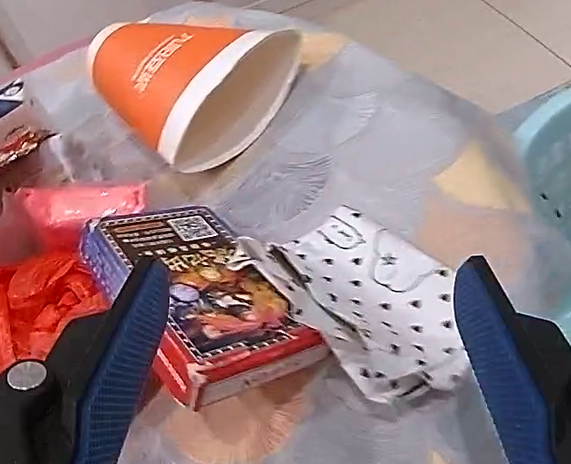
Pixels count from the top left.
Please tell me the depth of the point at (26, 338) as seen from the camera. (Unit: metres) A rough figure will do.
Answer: 0.20m
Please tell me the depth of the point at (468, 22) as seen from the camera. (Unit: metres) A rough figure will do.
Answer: 1.46m
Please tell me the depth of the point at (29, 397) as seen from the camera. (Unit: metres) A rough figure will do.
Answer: 0.07m
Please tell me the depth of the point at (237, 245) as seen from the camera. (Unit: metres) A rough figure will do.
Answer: 0.21m
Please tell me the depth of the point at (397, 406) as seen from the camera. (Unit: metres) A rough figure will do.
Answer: 0.18m
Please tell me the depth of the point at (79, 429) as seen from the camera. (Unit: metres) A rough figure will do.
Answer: 0.07m
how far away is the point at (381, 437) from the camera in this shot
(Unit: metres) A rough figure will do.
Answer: 0.17m
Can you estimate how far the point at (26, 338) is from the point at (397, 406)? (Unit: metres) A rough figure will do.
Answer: 0.14m
